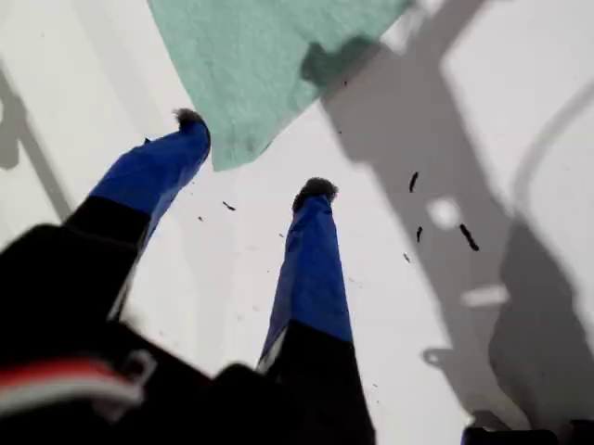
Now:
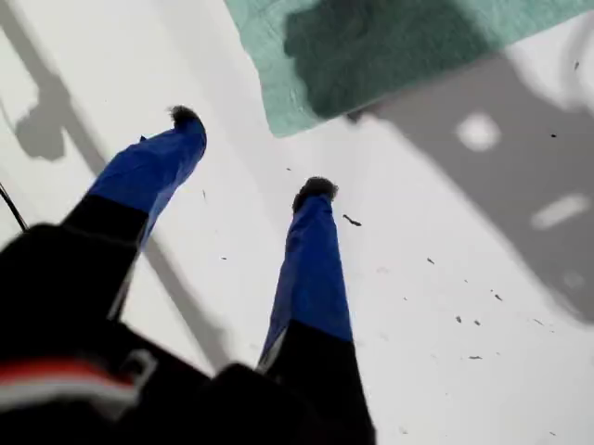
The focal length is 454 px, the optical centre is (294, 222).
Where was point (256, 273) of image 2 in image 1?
[162, 253]
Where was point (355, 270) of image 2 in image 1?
[235, 241]
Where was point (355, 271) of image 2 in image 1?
[235, 241]
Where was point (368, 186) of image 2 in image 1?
[239, 167]
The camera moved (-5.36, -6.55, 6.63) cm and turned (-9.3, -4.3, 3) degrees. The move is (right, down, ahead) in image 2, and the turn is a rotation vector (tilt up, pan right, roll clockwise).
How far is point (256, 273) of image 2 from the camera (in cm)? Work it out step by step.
Same point in image 1: (162, 253)
Lens distortion: small
With the camera's turn undone = (162, 253) rotated by (9.3, 4.3, -3) degrees = (198, 185)
Disparity in y = 185 - 273 = -88 px
Pixels from centre = 185 - 222 = -37 px
Depth = (focal length * move down - pixels from centre * move ahead) / disparity = (454 * (-6.55) - (-37) * 6.63) / (-88) = (-2973.7 - (-245.31)) / (-88) = -2728.39 / (-88) = 31.0 cm
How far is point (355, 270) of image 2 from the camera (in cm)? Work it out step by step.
Same point in image 1: (235, 241)
Lens distortion: small
With the camera's turn undone = (235, 241) rotated by (9.3, 4.3, -3) degrees = (268, 169)
Disparity in y = 169 - 270 = -101 px
Pixels from centre = 169 - 222 = -53 px
Depth = (focal length * move down - pixels from centre * move ahead) / disparity = (454 * (-6.55) - (-53) * 6.63) / (-101) = (-2973.7 - (-351.39)) / (-101) = -2622.31 / (-101) = 26.0 cm
